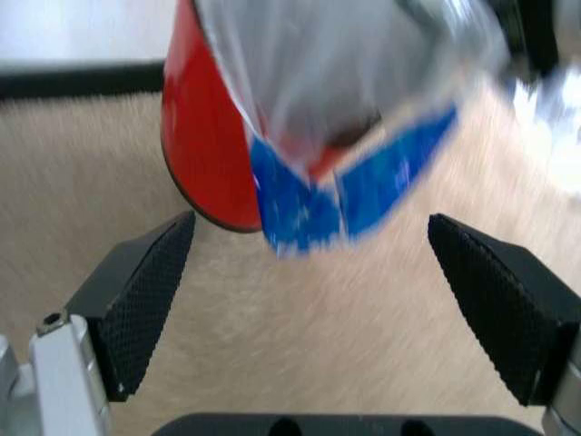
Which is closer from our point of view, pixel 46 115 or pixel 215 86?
pixel 215 86

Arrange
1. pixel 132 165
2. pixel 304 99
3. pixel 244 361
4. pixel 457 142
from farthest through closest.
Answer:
pixel 457 142 → pixel 132 165 → pixel 244 361 → pixel 304 99

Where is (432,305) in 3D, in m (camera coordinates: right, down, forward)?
(0.237, 0.103, 0.479)

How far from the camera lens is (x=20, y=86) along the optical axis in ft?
1.468

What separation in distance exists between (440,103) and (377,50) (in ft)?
0.154

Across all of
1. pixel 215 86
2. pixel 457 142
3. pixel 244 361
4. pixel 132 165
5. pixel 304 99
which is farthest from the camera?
pixel 457 142

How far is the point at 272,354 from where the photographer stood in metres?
0.390

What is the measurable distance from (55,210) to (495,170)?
849 mm

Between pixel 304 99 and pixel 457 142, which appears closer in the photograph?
pixel 304 99

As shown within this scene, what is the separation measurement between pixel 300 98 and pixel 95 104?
48.1 centimetres

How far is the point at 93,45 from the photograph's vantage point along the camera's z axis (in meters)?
0.455

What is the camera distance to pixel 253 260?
446mm

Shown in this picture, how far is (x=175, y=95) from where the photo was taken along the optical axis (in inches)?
10.54

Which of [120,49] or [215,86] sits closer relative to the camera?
[215,86]

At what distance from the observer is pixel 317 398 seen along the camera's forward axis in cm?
37.9

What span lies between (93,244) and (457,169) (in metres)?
0.696

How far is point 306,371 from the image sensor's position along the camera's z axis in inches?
15.35

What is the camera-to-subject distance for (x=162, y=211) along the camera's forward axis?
0.441 metres

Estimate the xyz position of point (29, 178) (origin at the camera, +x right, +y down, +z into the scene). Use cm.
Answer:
(-37.6, -4.7, 42.8)

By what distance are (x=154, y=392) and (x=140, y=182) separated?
237mm

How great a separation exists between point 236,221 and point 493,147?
68.5cm

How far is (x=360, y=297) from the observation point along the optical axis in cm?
45.7

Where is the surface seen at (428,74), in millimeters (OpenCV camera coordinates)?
(79, -61, 164)
